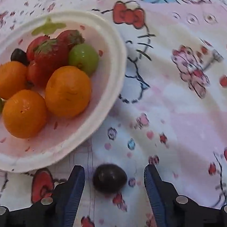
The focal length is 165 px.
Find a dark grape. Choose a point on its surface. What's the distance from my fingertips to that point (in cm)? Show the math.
Where the fingertips would meet: pixel (115, 173), depth ≈ 12.9 cm
Dark grape: pixel (109, 179), depth ≈ 11.4 cm
Ahead = object depth - fingertip depth = 11.4 - 12.9 = -1.5 cm
Right of the fingertips ≈ -0.4 cm
Down from the fingertips ≈ 0.1 cm
Straight-line distance = √(ahead² + right² + down²) = √((-1.5)² + (-0.4)² + 0.1²) = 1.6 cm
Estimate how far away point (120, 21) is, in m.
0.16
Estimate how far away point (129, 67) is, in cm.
14.6
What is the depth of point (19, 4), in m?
0.22
